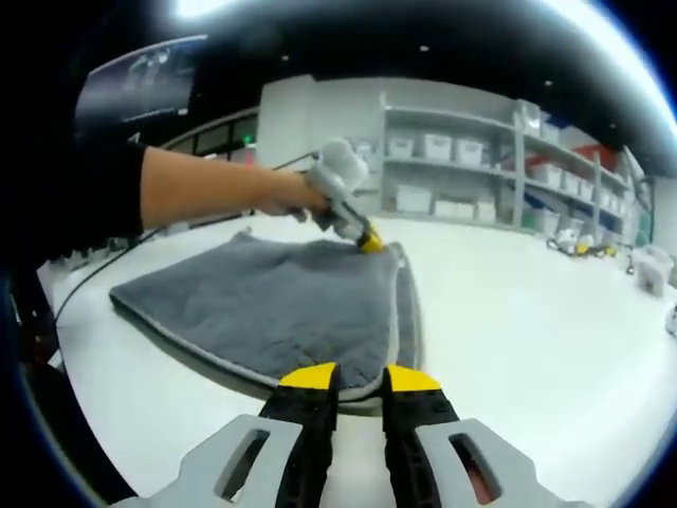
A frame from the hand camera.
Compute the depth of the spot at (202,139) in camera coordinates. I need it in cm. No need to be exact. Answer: 317 cm
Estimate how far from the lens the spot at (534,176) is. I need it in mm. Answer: 1904 mm
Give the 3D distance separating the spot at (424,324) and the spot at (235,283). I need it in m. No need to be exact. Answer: 0.20 m
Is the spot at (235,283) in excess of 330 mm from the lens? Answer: No
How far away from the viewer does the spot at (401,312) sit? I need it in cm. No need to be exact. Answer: 20 cm
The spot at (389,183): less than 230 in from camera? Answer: Yes
